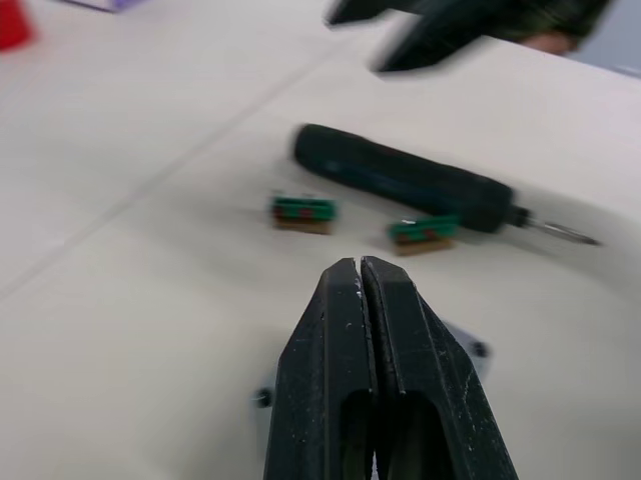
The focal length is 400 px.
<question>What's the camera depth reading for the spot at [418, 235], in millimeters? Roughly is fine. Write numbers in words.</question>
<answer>two hundred sixty-seven millimetres</answer>
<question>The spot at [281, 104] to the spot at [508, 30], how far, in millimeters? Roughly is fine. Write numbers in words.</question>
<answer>two hundred fifty-one millimetres</answer>
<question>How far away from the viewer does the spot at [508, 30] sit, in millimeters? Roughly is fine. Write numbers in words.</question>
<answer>one hundred sixty-six millimetres</answer>
